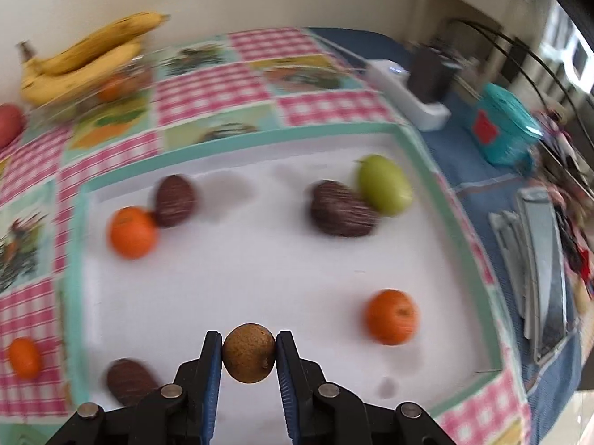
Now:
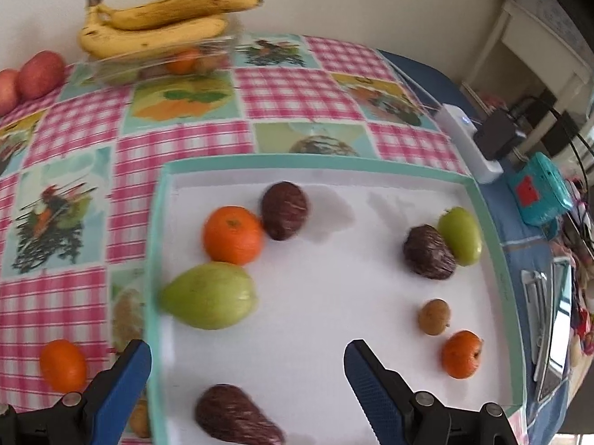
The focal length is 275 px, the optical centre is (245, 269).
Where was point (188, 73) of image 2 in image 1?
[117, 98]
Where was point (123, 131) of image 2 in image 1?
[64, 163]
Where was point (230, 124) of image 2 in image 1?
[144, 136]
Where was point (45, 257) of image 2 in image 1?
[15, 277]
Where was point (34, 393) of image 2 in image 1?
[12, 387]
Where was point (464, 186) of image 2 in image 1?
[391, 135]
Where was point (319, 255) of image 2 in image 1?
[216, 234]
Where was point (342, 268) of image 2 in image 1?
[240, 243]
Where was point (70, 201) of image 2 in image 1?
[28, 230]
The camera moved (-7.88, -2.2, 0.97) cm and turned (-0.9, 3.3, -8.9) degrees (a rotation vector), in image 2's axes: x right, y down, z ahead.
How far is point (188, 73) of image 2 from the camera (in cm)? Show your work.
In image 1: (117, 98)
Lens distortion: too large to triangulate
Estimated depth ~ 25.1 cm
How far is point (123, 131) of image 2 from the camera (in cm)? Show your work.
In image 1: (64, 163)
Lens distortion: too large to triangulate
Estimated depth ~ 21.5 cm
